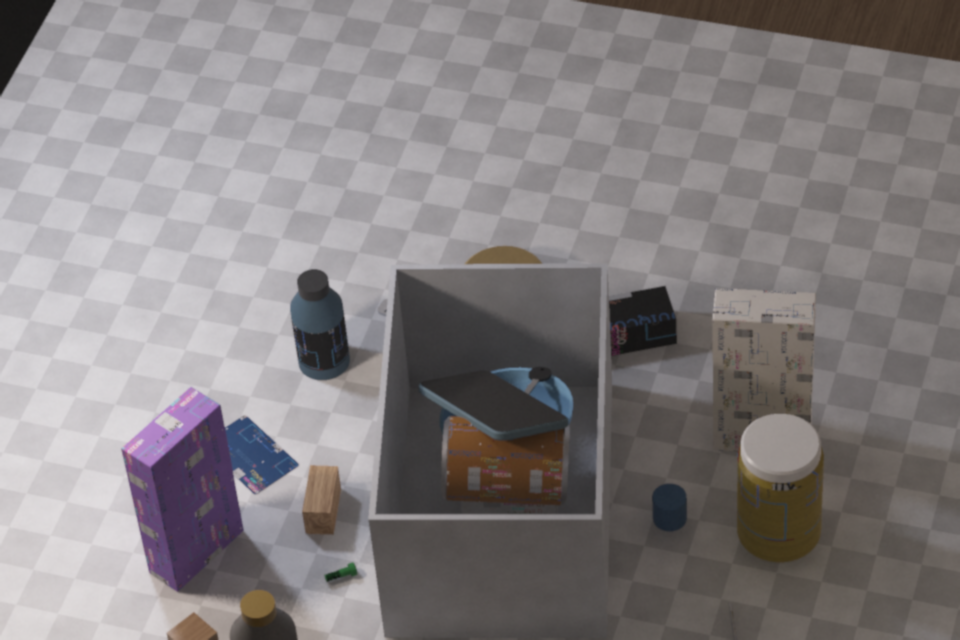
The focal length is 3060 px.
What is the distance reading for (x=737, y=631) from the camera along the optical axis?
2.733m

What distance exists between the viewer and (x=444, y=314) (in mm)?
2865

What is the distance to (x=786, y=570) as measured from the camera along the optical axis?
2.775 meters

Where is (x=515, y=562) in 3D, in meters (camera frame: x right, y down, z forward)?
(0.031, 0.211, 2.660)

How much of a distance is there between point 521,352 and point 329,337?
0.184 m

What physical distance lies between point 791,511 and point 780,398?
0.431 feet

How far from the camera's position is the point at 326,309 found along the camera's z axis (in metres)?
2.901

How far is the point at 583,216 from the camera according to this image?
3.091 metres

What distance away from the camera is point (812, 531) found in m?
2.761

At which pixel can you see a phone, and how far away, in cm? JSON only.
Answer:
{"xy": [493, 405], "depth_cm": 270.4}

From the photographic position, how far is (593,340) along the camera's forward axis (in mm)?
2883

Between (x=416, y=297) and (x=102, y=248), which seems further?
(x=102, y=248)

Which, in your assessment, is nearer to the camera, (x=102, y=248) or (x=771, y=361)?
(x=771, y=361)

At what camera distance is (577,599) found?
269.6 centimetres

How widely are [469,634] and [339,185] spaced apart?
0.595 meters

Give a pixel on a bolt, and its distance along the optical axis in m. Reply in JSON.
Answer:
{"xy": [342, 572], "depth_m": 2.791}

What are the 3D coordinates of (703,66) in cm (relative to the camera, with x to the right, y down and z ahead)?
(23.6, -26.7, 322.9)

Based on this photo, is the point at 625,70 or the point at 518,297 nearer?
the point at 518,297

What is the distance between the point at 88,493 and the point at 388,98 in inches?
23.20
